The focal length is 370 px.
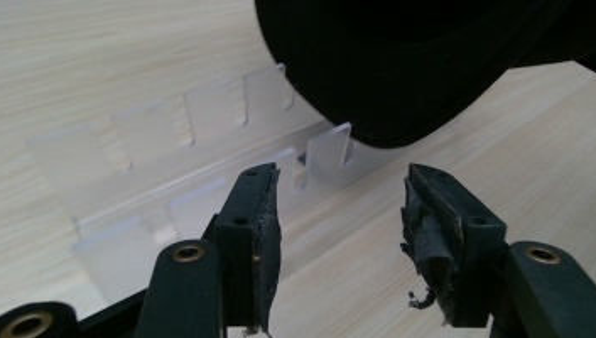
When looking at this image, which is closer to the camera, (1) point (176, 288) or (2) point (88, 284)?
(1) point (176, 288)

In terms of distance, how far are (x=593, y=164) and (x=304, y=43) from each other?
285 millimetres

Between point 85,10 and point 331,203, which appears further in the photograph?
point 85,10

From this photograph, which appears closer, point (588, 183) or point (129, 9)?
point (588, 183)

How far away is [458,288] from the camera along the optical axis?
7.6cm

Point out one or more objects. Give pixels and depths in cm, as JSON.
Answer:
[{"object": "rack", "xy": [174, 168], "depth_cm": 23.5}, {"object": "cap", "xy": [411, 49], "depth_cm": 17.6}]

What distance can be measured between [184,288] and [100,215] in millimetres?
189

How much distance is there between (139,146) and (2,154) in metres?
0.114

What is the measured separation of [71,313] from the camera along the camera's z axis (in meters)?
0.059

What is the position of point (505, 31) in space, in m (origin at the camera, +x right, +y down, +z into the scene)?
(0.073, -0.048, 0.125)

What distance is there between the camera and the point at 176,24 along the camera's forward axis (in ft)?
1.259

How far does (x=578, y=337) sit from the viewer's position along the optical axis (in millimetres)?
49

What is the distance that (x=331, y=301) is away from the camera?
20.6 cm

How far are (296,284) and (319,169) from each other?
0.223ft

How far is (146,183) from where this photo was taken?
0.229 meters

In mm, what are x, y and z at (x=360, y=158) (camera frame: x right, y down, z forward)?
(42, -7, 243)

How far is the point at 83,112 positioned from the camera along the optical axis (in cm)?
28.3

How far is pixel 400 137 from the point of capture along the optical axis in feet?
0.565
